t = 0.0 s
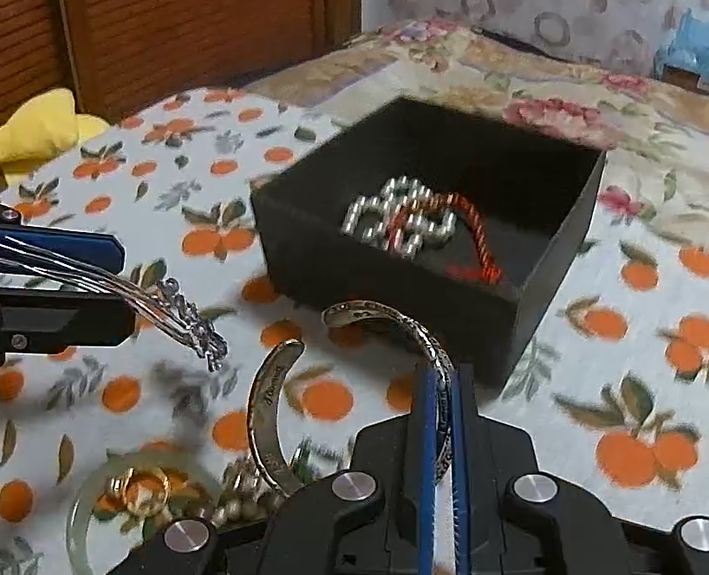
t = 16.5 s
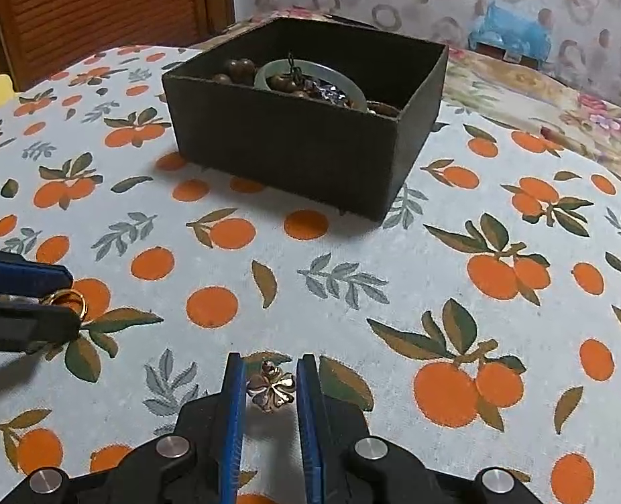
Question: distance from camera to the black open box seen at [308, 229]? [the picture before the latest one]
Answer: Roughly 8.7 in.

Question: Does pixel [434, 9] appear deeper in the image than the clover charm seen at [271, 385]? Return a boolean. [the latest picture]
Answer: True

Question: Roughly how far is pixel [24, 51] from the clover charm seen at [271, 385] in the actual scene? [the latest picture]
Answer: Roughly 38.9 in in a straight line.

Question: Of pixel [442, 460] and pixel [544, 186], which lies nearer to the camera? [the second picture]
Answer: Pixel [442, 460] is closest.

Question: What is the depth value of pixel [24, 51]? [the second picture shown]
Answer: That's 27.4 in.

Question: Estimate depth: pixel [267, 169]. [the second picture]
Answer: 8.3 in from the camera.

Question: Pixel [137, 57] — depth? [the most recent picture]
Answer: 14.8 in, roughly.

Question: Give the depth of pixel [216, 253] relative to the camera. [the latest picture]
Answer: Roughly 7.3 in.

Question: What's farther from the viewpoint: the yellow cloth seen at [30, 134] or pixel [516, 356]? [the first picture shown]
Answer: The yellow cloth seen at [30, 134] is farther.

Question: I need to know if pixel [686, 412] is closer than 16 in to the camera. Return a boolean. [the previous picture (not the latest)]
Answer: True

